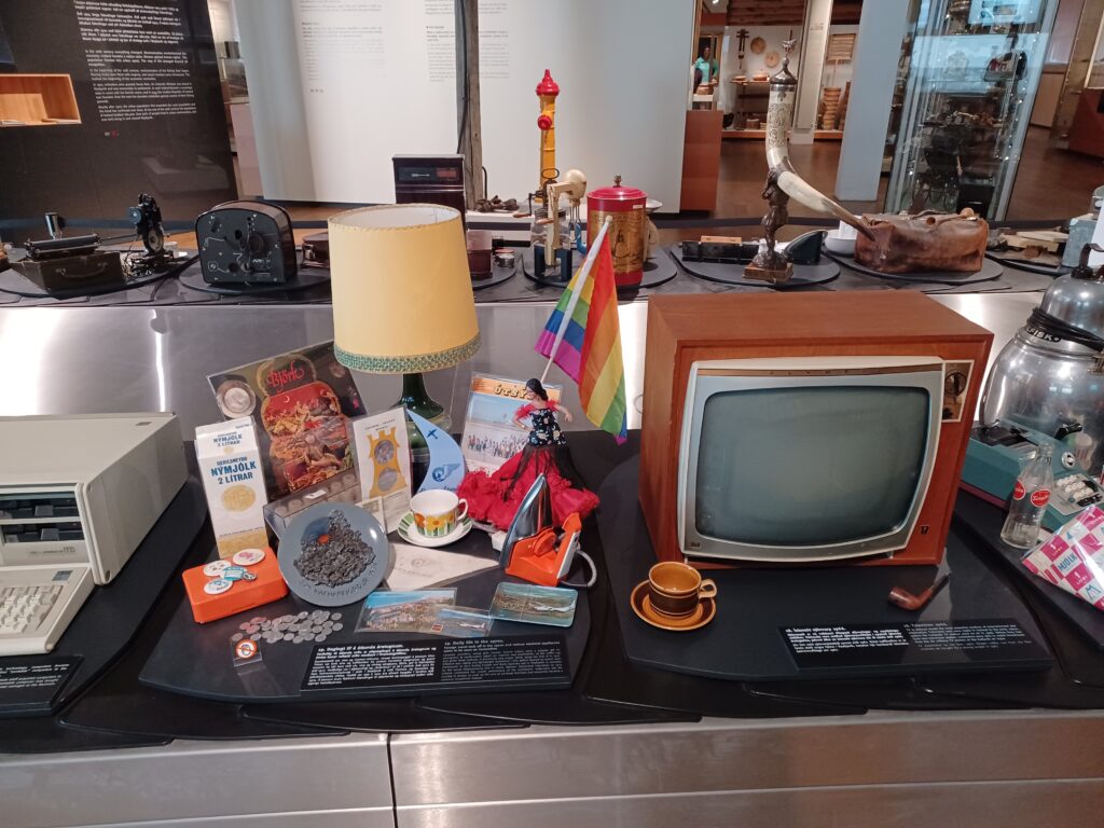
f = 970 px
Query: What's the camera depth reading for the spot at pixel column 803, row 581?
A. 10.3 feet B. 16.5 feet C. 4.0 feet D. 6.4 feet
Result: D. 6.4 feet
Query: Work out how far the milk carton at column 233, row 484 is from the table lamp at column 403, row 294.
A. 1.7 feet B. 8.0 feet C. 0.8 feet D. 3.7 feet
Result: A. 1.7 feet
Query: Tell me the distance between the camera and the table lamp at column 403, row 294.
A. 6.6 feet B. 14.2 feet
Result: A. 6.6 feet
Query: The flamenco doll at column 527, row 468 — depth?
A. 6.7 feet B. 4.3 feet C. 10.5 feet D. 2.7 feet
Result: A. 6.7 feet
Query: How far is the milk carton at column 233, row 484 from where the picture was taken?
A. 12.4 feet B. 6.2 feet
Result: B. 6.2 feet
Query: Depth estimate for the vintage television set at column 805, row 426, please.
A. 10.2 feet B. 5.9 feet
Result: B. 5.9 feet
